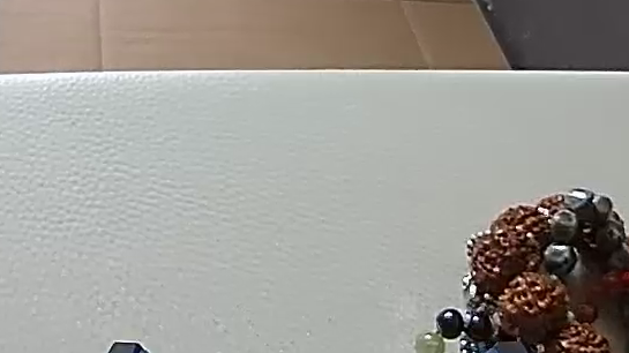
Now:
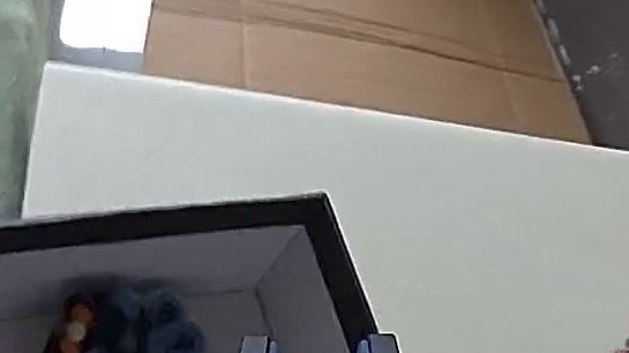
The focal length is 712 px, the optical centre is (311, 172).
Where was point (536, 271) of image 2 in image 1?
[256, 279]
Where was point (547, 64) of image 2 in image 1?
out of view
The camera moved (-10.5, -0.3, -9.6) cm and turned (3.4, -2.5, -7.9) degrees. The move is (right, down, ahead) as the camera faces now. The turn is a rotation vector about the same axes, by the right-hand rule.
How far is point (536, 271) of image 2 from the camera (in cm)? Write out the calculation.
In image 1: (256, 279)
Lens distortion: too large to triangulate
Depth ~ 28.6 cm
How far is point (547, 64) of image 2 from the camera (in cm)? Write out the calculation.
In image 1: out of view, so can't triangulate
Depth ~ 115.5 cm
